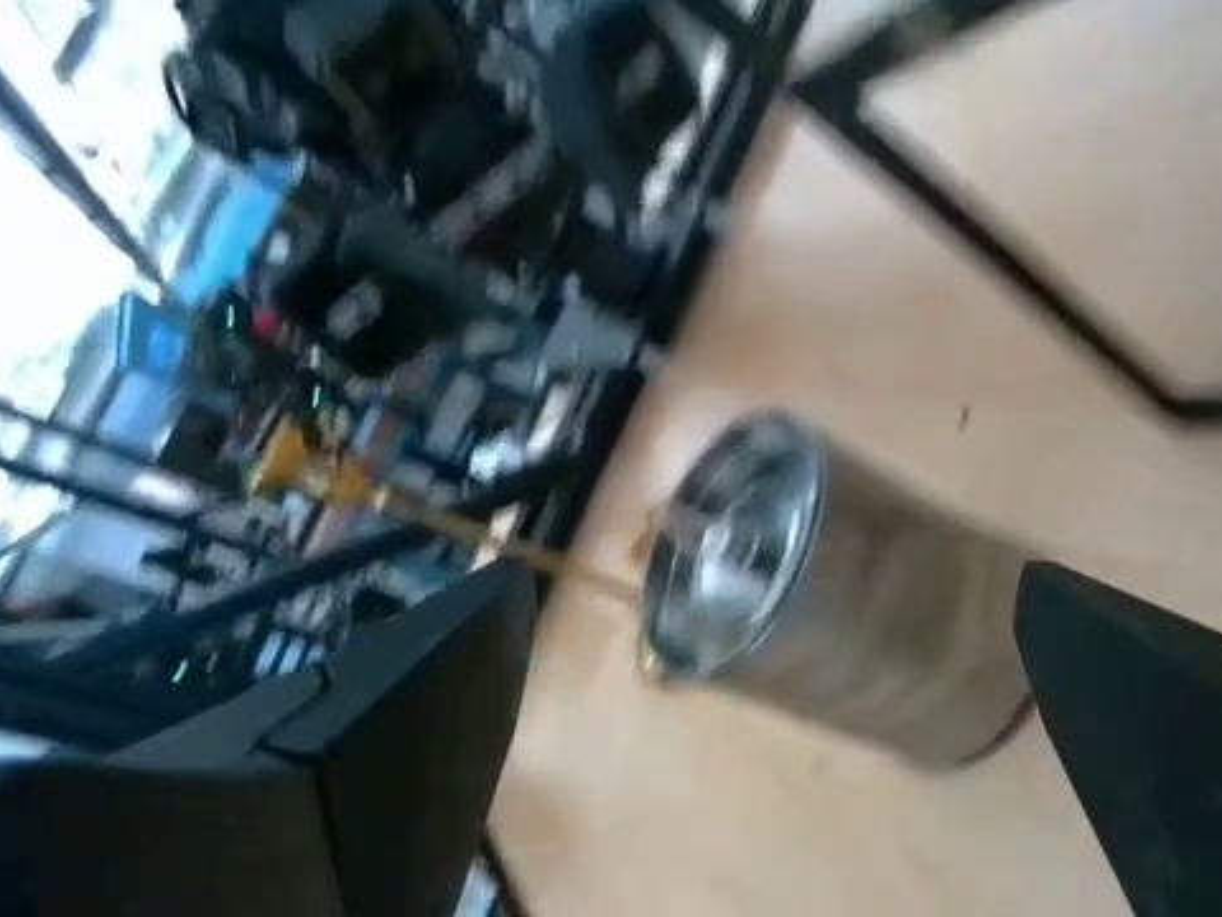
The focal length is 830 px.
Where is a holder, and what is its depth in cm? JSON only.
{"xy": [826, 599], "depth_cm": 19.2}
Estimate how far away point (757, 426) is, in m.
0.23
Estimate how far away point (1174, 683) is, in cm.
7.6
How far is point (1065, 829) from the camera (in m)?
0.20
